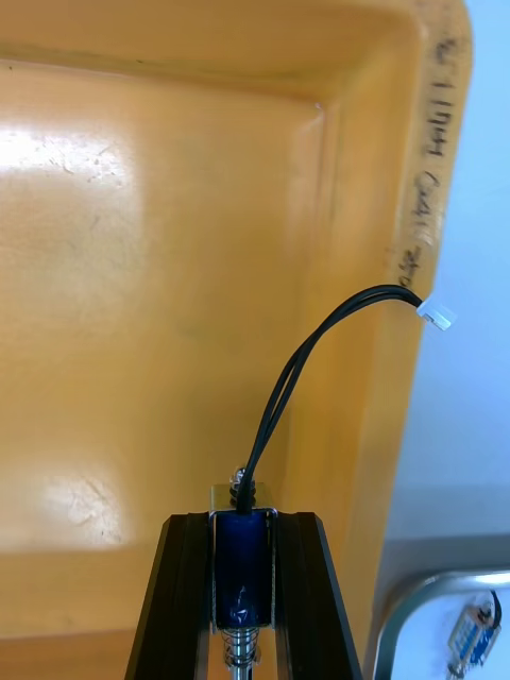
> I need to know: is point (152, 328) nearer the camera than point (434, 61) is? Yes or no?
No
> What distance separates point (37, 474) from the camera? In cm, please. No need to be exact. Leave out the unit.
19
> How far does the camera sit from point (407, 391)? In cm, please. No need to be exact. Leave out the unit.
14
> Distance from point (152, 328) to point (134, 403)? In cm, please. No need to be exact. Leave out the unit.
4
> Calculate the distance from point (37, 474) to point (407, 391). In cm, please. No need to be exact. Leave out the unit.
17
> Is it point (245, 45) or point (134, 403) that's closer to the camera?
point (245, 45)
> Point (492, 607) — depth? In cm, please. No need to be exact. Leave out the unit.
25
